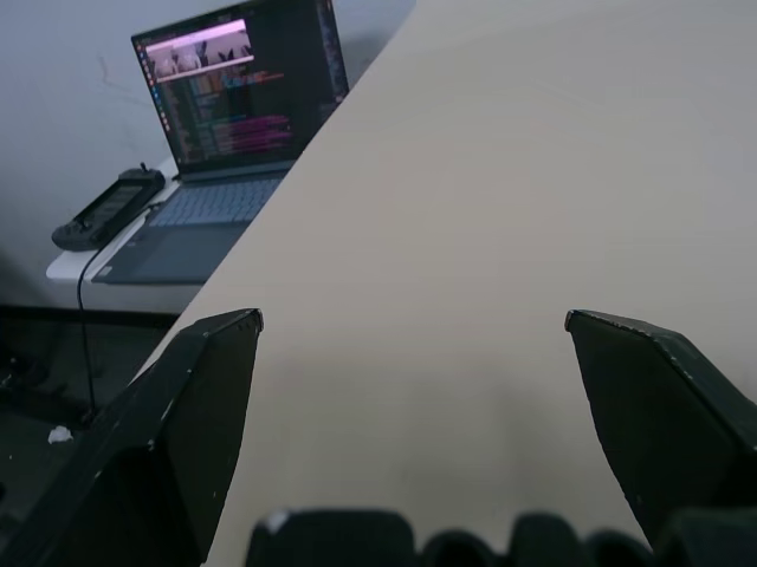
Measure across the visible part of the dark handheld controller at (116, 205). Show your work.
Physical size ≈ 21.0 cm
Edge pixels: (65, 249), (157, 171)
Size in the image = √((157 − 65)² + (249 − 171)²) = 121 px
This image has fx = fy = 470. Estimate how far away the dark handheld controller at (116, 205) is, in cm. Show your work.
Depth = focal length × physical size / size in the image = 470 × 21.0 / 121 = 81.6 cm
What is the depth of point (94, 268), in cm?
75.1
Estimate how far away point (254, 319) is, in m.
0.103
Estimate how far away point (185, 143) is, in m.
0.844
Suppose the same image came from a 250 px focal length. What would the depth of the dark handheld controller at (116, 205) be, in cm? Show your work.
Depth = focal length × physical size / size in the image = 250 × 21.0 / 121 = 43.4 cm
